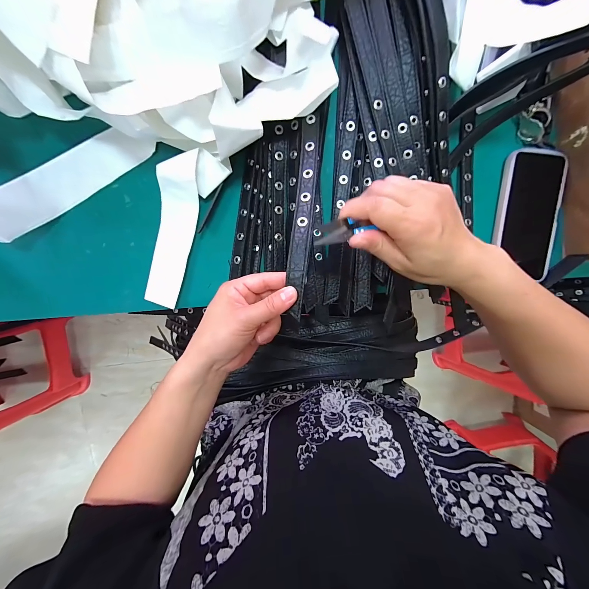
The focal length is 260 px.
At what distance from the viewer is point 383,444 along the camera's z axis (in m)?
0.224

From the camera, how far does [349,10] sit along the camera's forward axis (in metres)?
0.275

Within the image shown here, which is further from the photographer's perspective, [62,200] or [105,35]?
[62,200]

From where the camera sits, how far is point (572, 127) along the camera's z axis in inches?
12.91

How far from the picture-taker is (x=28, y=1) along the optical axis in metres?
0.193

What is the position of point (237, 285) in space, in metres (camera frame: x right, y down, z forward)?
(-0.055, -0.009, 0.247)

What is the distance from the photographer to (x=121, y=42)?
0.220 metres

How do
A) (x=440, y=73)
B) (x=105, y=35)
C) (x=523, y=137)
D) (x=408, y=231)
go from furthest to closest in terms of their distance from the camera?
1. (x=523, y=137)
2. (x=440, y=73)
3. (x=105, y=35)
4. (x=408, y=231)

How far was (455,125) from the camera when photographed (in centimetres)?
33.3

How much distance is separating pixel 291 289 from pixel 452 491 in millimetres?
198

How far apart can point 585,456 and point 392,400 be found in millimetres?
158

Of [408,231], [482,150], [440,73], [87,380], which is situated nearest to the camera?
[408,231]

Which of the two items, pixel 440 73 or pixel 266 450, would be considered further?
pixel 440 73

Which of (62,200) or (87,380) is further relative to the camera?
(87,380)

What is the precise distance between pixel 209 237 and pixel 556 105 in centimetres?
49.0

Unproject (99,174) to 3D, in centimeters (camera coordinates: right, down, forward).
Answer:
(-22.5, -13.9, 29.5)

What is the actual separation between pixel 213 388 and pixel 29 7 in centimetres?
34.1

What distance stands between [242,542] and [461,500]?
0.511 ft

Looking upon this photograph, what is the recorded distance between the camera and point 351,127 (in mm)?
309

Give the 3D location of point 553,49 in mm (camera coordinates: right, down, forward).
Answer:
(250, -237, 246)

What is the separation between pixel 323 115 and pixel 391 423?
34.2 centimetres

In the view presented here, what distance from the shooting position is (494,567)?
5.92 inches

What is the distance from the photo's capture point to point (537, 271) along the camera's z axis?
14.06 inches
